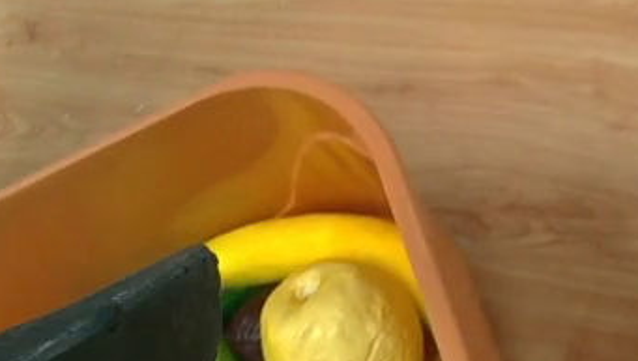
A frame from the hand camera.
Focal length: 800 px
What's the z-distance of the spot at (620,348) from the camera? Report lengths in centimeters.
39.4

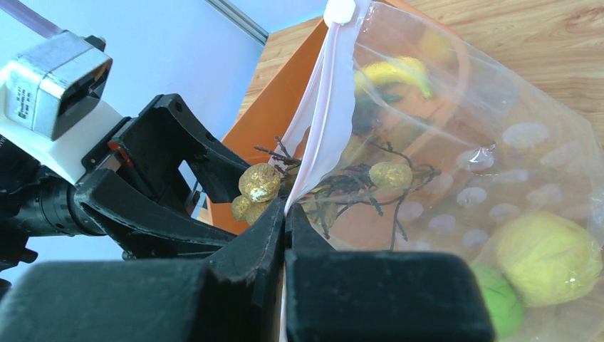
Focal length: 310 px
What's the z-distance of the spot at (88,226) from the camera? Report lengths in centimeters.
20.4

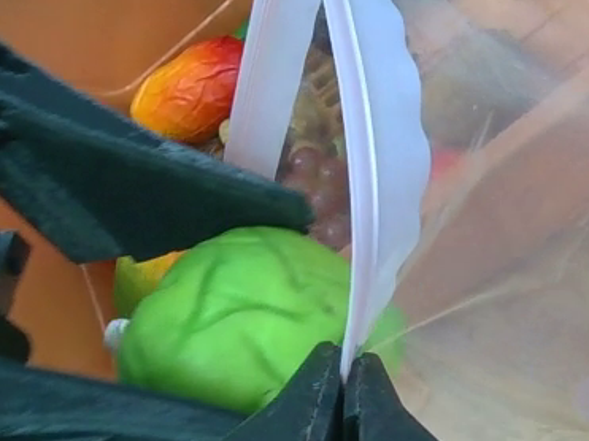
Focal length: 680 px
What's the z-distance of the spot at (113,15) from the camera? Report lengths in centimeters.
44.7

